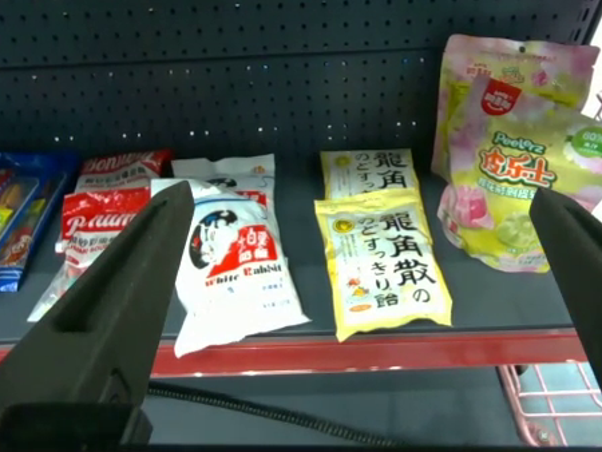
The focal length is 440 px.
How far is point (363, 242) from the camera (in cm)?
44.7
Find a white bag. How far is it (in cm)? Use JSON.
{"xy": [233, 260], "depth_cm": 40.7}
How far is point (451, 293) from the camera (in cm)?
43.4
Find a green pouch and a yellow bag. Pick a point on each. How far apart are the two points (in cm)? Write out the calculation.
Green pouch: pixel (514, 171), depth ≈ 39.0 cm
Yellow bag: pixel (388, 260), depth ≈ 43.4 cm
Difference in the image plane ≈ 13.4 cm
Depth difference = 43.4 − 39.0 = 4.4 cm
Distance = √(difference in the image plane² + depth difference²) = √(13.4² + 4.4²) = 14.1 cm
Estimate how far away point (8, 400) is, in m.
0.063
